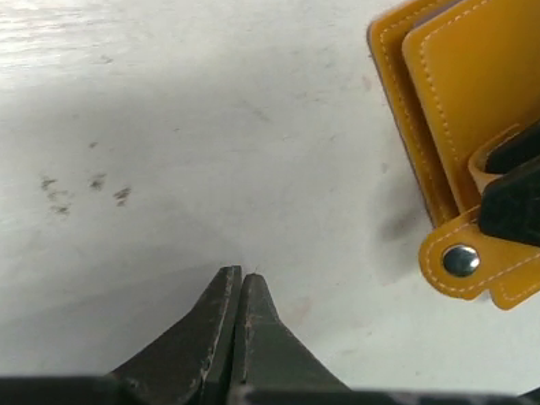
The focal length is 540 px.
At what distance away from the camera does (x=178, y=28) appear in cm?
14.0

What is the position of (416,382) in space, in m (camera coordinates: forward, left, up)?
(0.195, -0.054, -0.066)

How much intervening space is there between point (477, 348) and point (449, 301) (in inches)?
1.05

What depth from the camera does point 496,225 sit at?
5.39 inches

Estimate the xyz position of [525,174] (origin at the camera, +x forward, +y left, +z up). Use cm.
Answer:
(13.0, -6.1, 0.7)

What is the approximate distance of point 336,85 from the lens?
16.1 centimetres

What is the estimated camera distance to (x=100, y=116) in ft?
0.448

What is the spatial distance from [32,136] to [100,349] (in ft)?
0.199

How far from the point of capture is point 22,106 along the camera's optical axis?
0.424 ft

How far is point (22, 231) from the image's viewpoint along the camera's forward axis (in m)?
0.134

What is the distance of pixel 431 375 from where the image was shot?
0.198m

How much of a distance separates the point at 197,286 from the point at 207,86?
56mm

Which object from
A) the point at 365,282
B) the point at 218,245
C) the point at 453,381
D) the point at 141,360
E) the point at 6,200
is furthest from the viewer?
the point at 453,381

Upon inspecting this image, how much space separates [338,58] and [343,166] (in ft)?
0.105

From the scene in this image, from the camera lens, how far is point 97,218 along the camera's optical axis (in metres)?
0.141

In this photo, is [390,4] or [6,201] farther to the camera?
[390,4]

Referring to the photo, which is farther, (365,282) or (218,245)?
(365,282)

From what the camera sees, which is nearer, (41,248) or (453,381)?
(41,248)

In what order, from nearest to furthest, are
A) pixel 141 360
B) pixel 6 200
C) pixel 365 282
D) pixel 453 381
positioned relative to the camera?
pixel 141 360
pixel 6 200
pixel 365 282
pixel 453 381

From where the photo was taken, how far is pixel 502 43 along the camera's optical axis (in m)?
0.160

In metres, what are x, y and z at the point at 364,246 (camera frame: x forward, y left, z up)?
(0.175, -0.031, -0.014)

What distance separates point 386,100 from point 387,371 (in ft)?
0.308

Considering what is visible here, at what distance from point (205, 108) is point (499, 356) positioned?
15.1 cm
